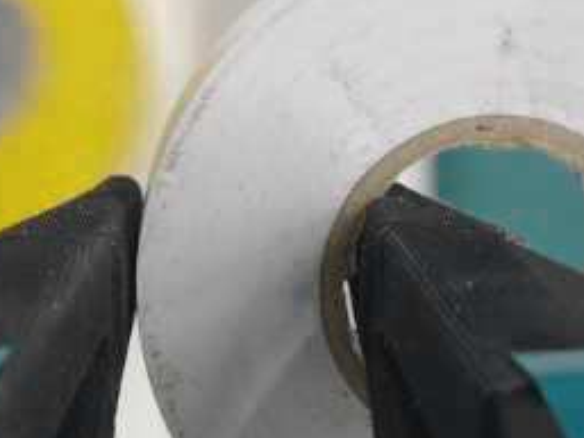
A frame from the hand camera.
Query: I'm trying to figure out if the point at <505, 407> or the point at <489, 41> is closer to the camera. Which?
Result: The point at <505, 407>
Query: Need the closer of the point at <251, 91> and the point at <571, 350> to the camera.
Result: The point at <571, 350>
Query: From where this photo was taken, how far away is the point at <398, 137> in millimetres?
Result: 130 mm
